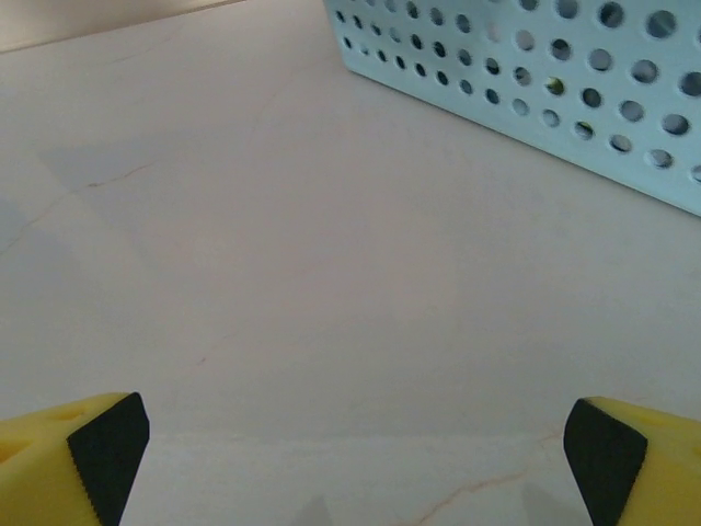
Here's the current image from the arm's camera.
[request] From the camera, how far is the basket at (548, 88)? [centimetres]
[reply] 17.7 centimeters
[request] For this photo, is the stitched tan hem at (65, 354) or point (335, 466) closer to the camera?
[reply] I can't answer that: there isn't a stitched tan hem in the photo.
